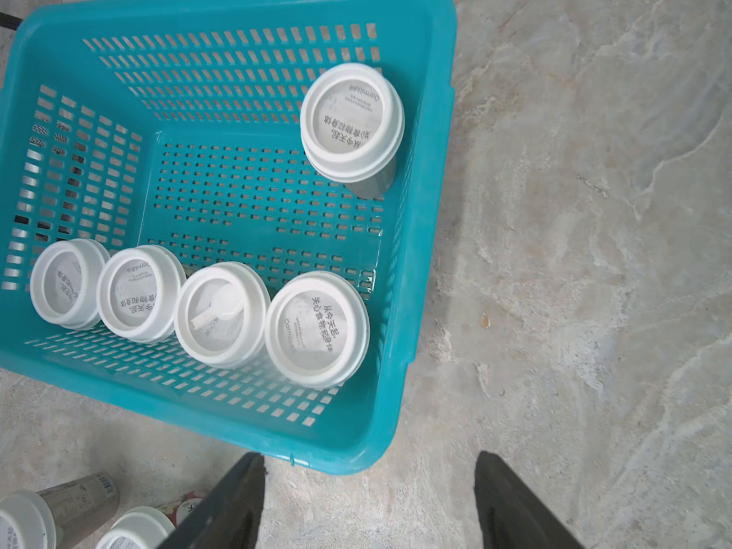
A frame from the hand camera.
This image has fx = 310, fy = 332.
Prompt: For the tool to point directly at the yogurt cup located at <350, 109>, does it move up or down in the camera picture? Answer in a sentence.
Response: Go up to aim at the yogurt cup located at <350, 109>.

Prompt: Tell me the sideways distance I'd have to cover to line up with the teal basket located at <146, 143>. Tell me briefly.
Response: From here, 24.9 cm to the left.

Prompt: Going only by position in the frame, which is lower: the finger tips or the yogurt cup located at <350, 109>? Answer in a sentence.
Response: In the frame, the finger tips appear lower than the yogurt cup located at <350, 109>.

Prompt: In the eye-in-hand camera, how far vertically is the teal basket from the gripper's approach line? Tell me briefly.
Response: Go 6.9 cm up.

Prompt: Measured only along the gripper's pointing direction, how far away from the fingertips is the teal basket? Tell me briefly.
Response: Around 30.4 cm to go.

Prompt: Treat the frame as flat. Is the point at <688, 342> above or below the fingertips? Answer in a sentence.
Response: In the frame, the point at <688, 342> is above the fingertips.

